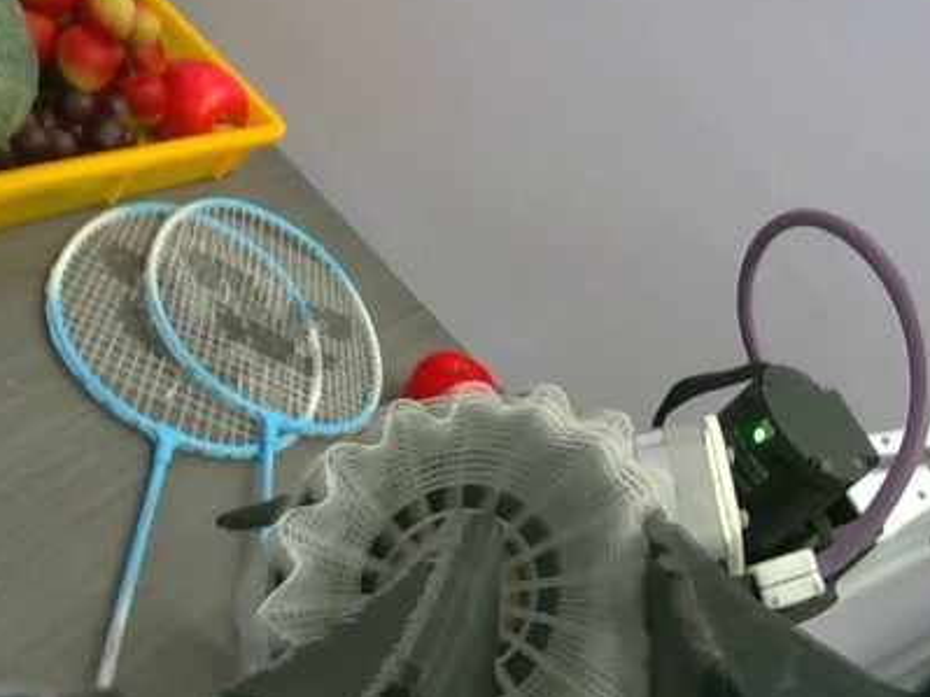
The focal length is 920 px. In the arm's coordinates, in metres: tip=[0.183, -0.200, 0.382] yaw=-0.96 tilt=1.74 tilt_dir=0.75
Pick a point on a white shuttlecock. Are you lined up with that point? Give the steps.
White shuttlecock: pixel (562, 483)
Going straight down, the gripper lands at: (566, 529)
Error right in the image ≈ -0.004 m
Error up in the image ≈ 0.005 m
Image right, in the arm's axes = (cos(yaw), sin(yaw)) = (cos(-0.96), sin(-0.96)) = (0.574, -0.819)
Image up, in the arm's axes = (-sin(yaw), cos(yaw)) = (0.819, 0.574)
Move = error right × image right + error up × image up = -0.004 × (0.574, -0.819) + 0.005 × (0.819, 0.574) = (0.002, 0.006) m
New position = tip + move = (0.183, -0.200) + (0.002, 0.006) = (0.185, -0.194) m
Length of the move = √(0.002² + 0.006²) = 0.006 m
Lined up (within 0.02 m)? 0.006 < 0.02, so yes
